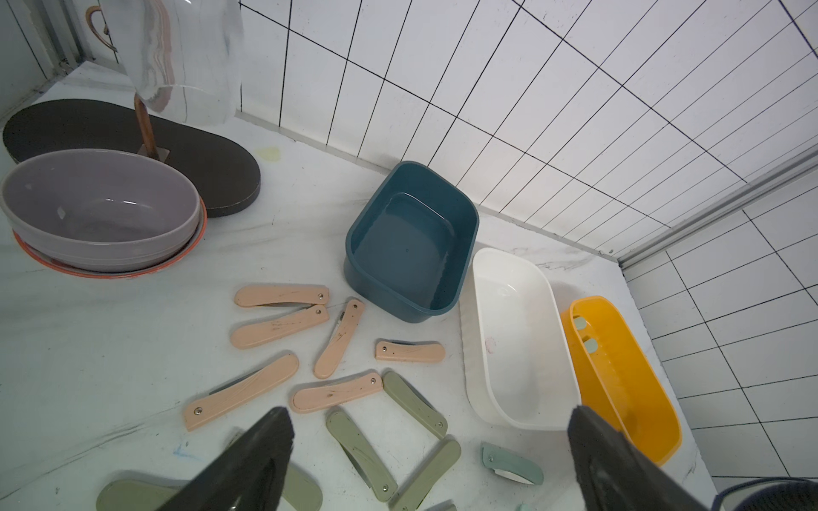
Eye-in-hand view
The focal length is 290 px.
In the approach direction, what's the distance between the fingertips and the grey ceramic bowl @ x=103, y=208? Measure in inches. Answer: Looking down the gripper's axis, the fingertips are behind the grey ceramic bowl @ x=103, y=208 by 7.7 in.
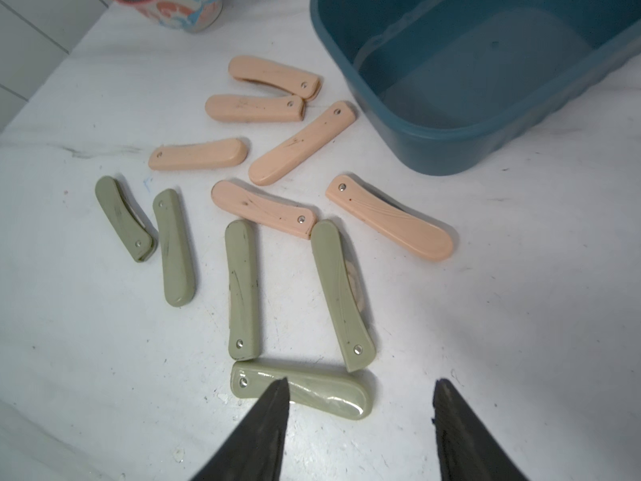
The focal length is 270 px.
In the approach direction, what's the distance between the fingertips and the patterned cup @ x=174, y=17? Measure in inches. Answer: Looking down the gripper's axis, the fingertips are behind the patterned cup @ x=174, y=17 by 10.3 in.
